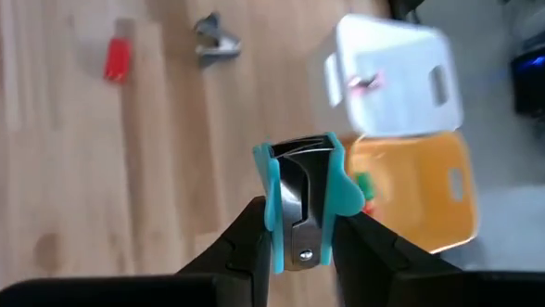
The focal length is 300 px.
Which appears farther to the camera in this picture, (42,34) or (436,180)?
(436,180)

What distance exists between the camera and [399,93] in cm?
47.3

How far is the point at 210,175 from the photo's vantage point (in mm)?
327

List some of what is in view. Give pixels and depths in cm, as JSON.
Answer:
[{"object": "stapler remover", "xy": [303, 191], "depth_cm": 9.2}]

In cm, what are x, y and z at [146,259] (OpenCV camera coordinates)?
(-12.1, 10.2, 28.8)

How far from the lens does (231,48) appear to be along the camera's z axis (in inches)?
13.62

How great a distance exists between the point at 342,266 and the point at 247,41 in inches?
13.22

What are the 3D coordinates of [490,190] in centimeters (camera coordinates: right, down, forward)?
(152.1, 25.9, 205.3)

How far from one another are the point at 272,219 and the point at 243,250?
2.4cm

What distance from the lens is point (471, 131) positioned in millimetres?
2053

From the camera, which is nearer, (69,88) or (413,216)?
(69,88)

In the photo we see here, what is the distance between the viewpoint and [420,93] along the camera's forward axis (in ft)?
1.491

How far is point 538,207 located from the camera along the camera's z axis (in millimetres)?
2277

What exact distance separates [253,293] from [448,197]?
0.438m

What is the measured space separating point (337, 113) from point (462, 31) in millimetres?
2430

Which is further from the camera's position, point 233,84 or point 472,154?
point 472,154

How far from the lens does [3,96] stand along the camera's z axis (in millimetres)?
257

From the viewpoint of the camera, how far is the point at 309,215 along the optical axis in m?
0.099
